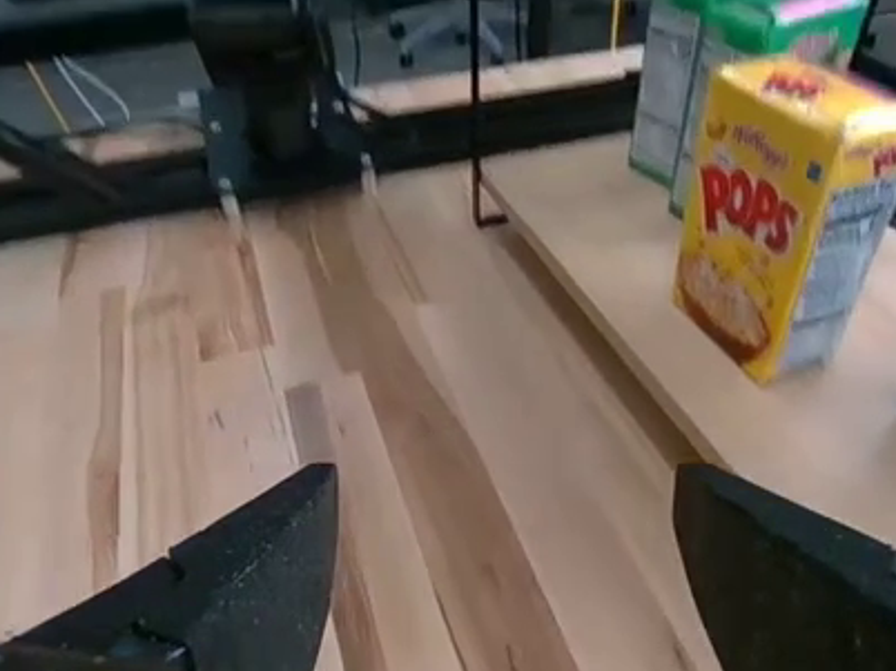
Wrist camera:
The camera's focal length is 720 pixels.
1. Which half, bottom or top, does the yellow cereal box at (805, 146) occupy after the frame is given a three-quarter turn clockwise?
top
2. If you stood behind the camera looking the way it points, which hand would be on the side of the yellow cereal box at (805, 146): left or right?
right
